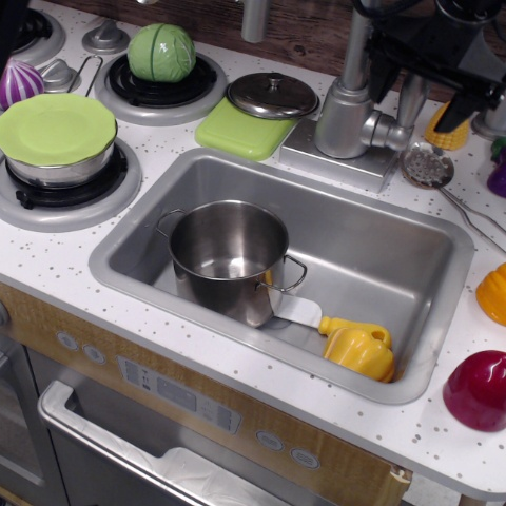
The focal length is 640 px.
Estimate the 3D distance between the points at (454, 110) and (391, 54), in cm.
6.0
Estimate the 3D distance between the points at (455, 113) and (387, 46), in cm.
6.8
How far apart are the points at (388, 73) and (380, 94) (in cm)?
2.6
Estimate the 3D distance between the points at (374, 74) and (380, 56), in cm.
1.9
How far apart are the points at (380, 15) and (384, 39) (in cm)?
1.7
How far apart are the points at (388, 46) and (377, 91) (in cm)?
3.9
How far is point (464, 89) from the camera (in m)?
0.444
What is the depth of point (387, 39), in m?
0.454
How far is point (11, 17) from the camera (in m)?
0.151
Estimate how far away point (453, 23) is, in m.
0.391
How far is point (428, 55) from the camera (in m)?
0.433
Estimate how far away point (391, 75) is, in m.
0.482
